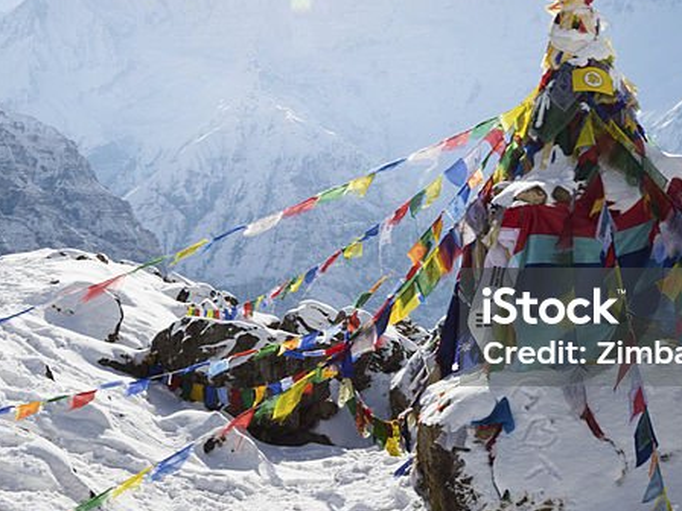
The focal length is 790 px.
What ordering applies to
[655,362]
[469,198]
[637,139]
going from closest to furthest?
[655,362], [637,139], [469,198]

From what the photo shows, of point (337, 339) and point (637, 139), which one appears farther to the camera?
point (337, 339)

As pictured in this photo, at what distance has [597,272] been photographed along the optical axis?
311 inches

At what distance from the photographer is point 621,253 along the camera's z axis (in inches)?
314

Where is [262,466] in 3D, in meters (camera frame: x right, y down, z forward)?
(-1.13, 2.94, 11.68)

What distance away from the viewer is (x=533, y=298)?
26.2 ft

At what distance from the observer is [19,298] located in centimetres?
1662

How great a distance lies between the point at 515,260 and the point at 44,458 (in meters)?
5.76

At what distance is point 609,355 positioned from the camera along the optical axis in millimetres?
7658

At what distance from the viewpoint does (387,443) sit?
11.7 meters

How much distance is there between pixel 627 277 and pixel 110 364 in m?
9.36

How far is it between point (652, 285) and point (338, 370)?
4.71m

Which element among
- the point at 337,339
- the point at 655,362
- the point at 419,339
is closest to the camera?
the point at 655,362

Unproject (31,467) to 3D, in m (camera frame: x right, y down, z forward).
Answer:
(-3.45, 2.33, 9.02)

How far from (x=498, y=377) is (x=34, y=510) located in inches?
192

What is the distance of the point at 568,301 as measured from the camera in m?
7.88

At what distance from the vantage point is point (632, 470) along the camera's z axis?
23.2ft

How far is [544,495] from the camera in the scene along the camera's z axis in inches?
276

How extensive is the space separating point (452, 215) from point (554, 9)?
2902 mm

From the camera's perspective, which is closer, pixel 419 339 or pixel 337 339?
pixel 337 339

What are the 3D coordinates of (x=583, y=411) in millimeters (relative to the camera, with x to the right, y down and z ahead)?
(2133, 1343, 7318)

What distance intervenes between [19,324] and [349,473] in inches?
260
